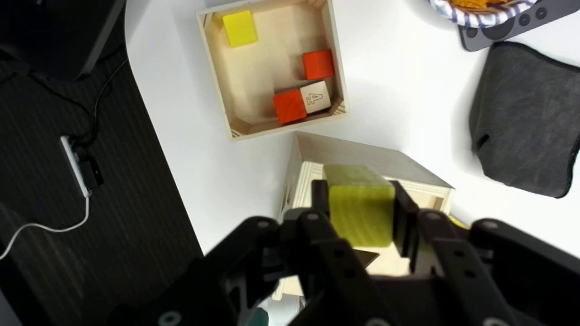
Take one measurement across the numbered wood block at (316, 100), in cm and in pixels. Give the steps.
Real size ~ 3.1 cm
Endpoints: (311, 84), (320, 110)
Apparent size = sqrt((320 - 311)**2 + (110 - 84)**2) = 28 px
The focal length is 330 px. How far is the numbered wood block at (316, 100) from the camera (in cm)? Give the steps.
Depth = focal length * real size / apparent size = 330 * 3.1 / 28 = 36.5 cm
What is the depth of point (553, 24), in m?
0.384
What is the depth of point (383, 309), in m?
0.073
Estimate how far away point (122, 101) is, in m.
1.145
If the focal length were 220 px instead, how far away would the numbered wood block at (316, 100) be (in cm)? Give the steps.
Depth = focal length * real size / apparent size = 220 * 3.1 / 28 = 24.4 cm
